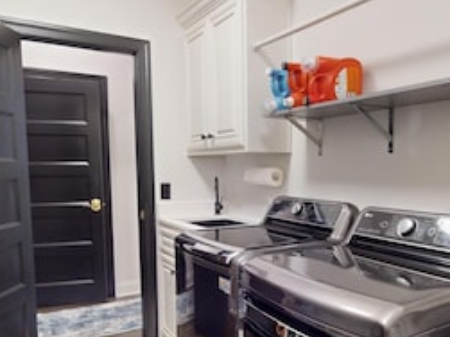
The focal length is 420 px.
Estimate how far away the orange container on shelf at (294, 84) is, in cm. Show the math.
Edges: (294, 61), (302, 106)
True size ~ 22.0 cm
Apparent size = sqrt((302 - 294)**2 + (106 - 61)**2) = 46 px
Depth = focal length * true size / apparent size = 420 * 22.0 / 46 = 200.9 cm
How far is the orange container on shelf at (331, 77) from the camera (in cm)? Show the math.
Edges: (306, 79), (363, 79)
True size ~ 26.6 cm
Apparent size = 363 - 306 = 57 px
Depth = focal length * true size / apparent size = 420 * 26.6 / 57 = 196.0 cm
